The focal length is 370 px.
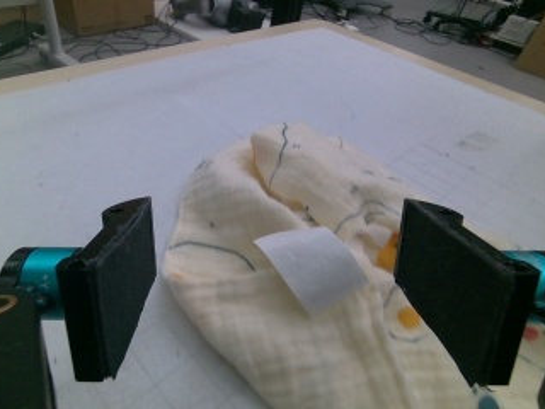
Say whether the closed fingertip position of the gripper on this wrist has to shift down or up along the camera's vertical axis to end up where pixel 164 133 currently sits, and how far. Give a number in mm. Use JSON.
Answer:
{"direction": "up", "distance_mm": 63}

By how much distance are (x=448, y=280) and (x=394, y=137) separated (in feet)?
0.932

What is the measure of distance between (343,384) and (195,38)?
7.529 feet

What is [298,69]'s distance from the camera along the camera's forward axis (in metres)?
0.444

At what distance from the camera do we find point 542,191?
12.63 inches

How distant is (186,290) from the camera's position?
0.167 m

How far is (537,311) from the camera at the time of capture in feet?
0.248

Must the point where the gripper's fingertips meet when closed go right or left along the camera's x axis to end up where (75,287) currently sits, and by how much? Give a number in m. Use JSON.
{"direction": "left", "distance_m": 0.035}

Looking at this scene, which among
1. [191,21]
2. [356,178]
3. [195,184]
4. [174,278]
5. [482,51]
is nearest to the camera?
[174,278]

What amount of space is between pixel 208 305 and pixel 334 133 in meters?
0.220

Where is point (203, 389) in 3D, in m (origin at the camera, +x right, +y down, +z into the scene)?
(-0.029, 0.077, 0.152)

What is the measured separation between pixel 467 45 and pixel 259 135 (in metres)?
3.301

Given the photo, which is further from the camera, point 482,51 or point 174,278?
point 482,51

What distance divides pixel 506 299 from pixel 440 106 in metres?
0.401

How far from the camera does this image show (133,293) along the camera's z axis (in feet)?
0.272

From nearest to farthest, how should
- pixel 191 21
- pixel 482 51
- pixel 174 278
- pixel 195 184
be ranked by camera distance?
pixel 174 278 → pixel 195 184 → pixel 191 21 → pixel 482 51

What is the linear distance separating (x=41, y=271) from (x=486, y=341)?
0.289 ft

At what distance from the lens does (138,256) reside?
0.087m

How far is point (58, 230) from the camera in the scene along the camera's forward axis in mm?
198

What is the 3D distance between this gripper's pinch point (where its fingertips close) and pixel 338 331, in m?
0.074

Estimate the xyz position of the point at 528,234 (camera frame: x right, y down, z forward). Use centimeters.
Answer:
(17.7, 2.1, 27.3)

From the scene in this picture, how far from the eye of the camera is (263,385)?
0.154m

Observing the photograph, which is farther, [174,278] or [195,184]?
[195,184]

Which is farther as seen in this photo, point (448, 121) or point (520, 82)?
point (520, 82)

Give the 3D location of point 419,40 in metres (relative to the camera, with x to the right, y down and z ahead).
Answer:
(1.096, -1.236, 2.861)

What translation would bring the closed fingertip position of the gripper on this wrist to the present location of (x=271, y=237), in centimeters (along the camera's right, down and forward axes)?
(-0.1, 0.9, 5.7)

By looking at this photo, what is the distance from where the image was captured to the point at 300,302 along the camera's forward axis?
0.520ft
